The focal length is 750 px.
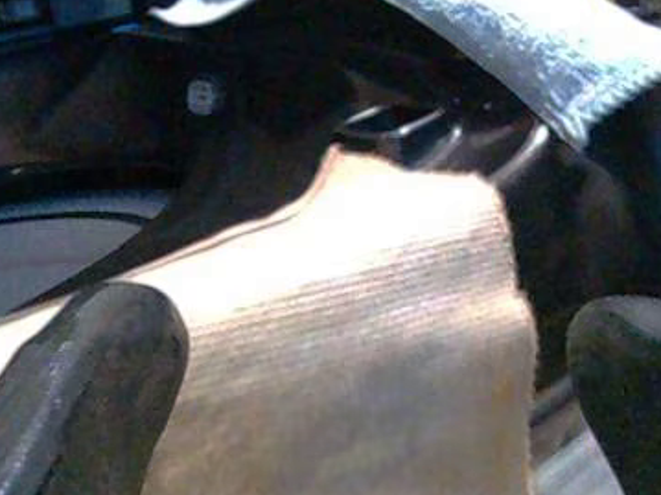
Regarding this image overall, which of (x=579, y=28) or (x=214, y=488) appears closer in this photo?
(x=214, y=488)

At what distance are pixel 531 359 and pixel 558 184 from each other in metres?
0.048

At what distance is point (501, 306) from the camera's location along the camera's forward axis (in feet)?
0.453

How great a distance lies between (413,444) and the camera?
0.131 metres

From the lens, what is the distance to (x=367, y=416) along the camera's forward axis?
0.124 m

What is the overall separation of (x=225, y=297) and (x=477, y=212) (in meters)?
0.052

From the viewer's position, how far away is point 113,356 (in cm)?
8.0

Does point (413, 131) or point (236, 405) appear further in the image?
point (413, 131)

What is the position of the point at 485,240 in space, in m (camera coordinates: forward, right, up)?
(0.139, 0.028, 0.001)

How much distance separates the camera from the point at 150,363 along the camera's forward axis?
92 millimetres

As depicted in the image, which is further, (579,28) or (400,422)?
(579,28)

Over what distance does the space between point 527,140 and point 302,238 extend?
61 millimetres

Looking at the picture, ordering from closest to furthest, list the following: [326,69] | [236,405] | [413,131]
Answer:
[236,405]
[413,131]
[326,69]

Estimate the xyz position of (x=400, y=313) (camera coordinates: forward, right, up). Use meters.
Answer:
(0.128, 0.012, -0.012)

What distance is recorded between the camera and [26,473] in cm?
6.2

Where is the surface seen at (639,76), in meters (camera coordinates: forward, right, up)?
(0.154, 0.063, 0.035)

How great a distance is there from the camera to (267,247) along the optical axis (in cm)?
13.5

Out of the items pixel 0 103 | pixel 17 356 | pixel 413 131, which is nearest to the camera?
pixel 17 356

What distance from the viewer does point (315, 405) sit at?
0.119 meters

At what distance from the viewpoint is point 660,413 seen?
0.083 m

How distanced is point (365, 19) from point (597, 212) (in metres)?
0.094

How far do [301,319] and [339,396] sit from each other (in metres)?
0.014

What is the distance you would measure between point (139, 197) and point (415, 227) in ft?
1.273
